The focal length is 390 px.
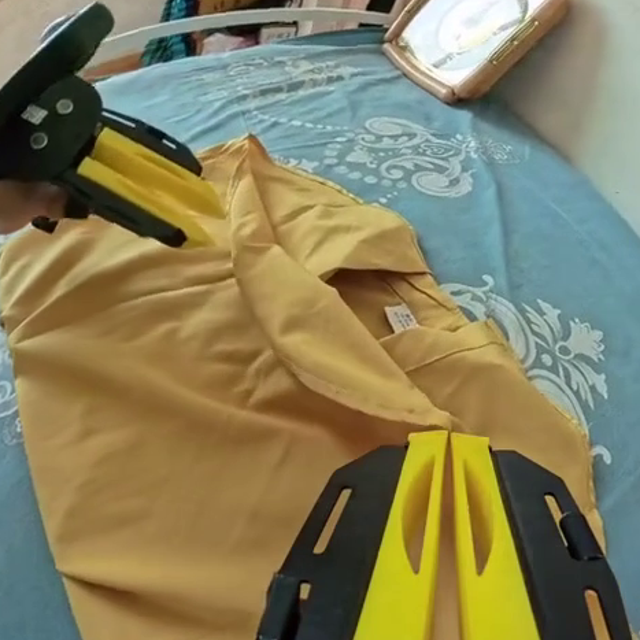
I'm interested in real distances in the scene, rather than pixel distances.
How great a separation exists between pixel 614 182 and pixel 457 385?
74.3 cm

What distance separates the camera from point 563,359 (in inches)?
17.14

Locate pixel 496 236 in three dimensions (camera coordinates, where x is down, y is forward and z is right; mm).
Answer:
(-146, 580, 266)

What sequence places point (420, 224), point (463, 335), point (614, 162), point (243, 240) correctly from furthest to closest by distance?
point (614, 162)
point (420, 224)
point (243, 240)
point (463, 335)

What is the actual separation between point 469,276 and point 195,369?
1.203ft

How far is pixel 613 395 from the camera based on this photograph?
1.321 ft

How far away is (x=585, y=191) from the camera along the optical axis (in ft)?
2.408

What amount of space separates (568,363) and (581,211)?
423 millimetres

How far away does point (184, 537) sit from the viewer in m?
0.297

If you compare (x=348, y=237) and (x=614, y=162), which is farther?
(x=614, y=162)

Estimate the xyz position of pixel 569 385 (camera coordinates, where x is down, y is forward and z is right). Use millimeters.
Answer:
(68, 410, 308)

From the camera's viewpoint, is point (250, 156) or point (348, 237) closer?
point (348, 237)

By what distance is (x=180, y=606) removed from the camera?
0.257m

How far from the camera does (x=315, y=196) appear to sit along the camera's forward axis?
0.593m

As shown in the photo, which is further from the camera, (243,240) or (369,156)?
(369,156)

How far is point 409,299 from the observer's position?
469 millimetres

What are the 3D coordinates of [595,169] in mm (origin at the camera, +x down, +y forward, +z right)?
(-413, 759, 597)

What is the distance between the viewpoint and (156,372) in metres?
0.379

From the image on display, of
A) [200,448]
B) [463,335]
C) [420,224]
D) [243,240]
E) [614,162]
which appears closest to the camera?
[200,448]

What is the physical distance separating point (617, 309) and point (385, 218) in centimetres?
39.1

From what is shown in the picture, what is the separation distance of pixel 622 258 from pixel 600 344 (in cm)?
26.6

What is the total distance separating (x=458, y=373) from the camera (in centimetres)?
36.5

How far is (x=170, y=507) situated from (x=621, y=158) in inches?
40.23
